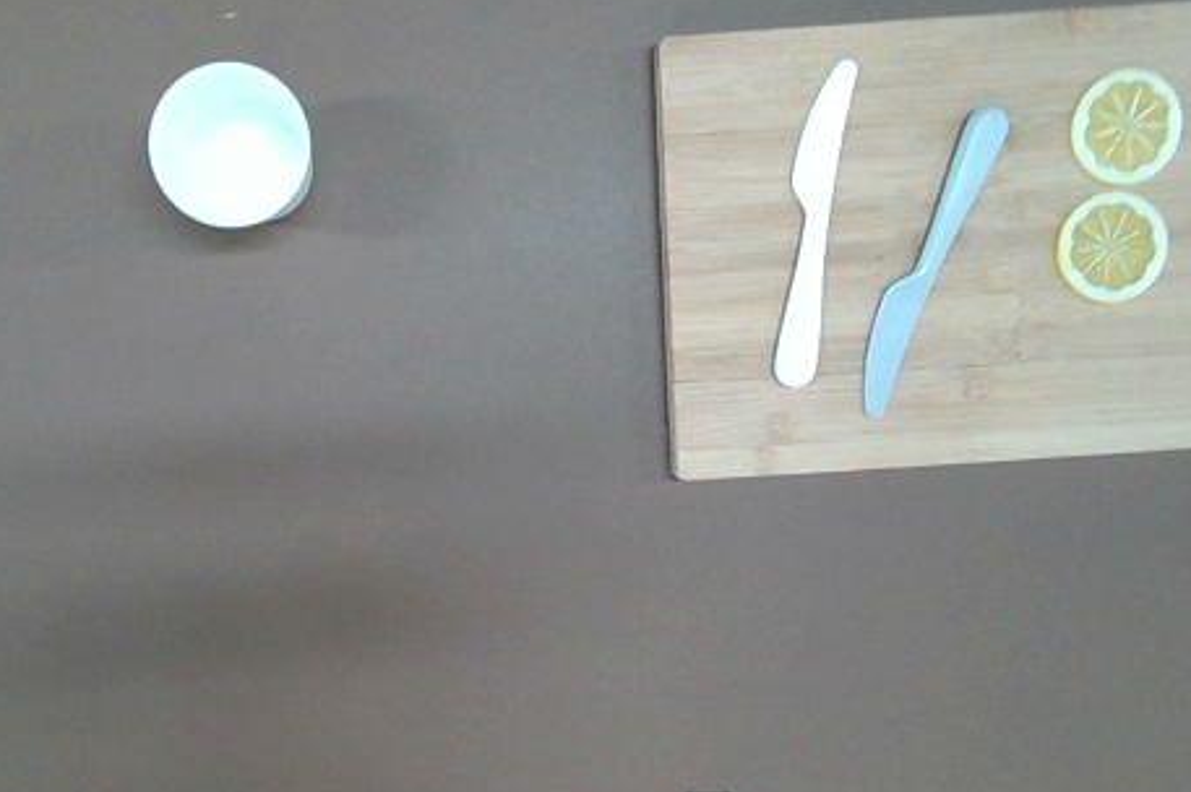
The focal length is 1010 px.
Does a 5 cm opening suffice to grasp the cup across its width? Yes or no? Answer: No.
